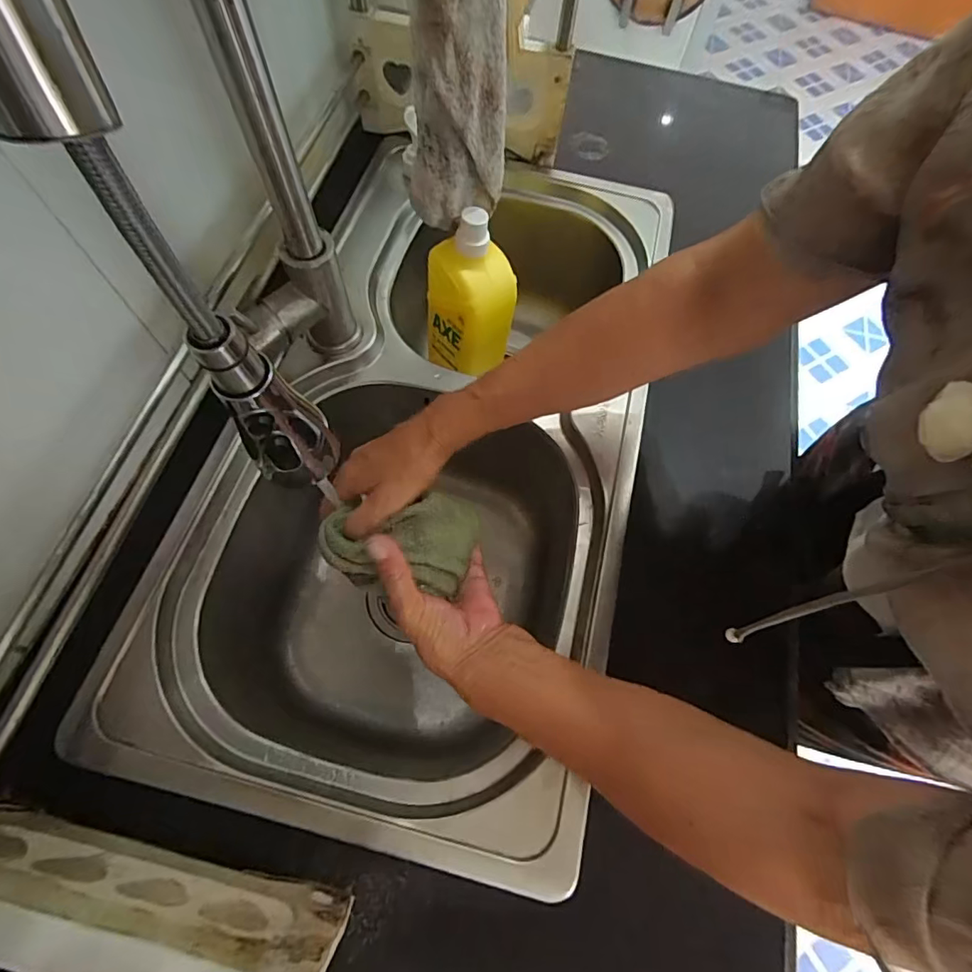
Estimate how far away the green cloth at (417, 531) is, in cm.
38.0
